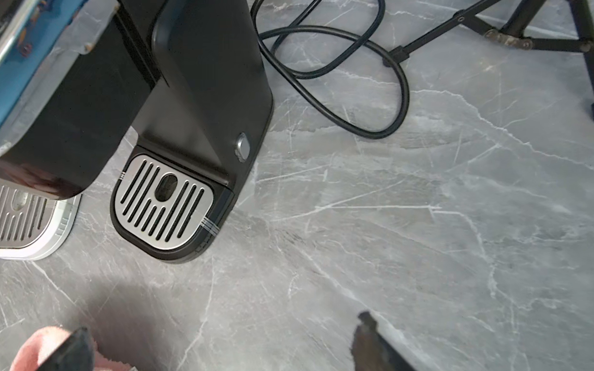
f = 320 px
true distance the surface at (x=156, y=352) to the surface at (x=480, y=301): 26.4 centimetres.
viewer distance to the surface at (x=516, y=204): 30.6 centimetres.
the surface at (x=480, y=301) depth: 28.5 centimetres.
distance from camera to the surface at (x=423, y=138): 32.6 centimetres.
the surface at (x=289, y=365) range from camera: 27.4 centimetres.
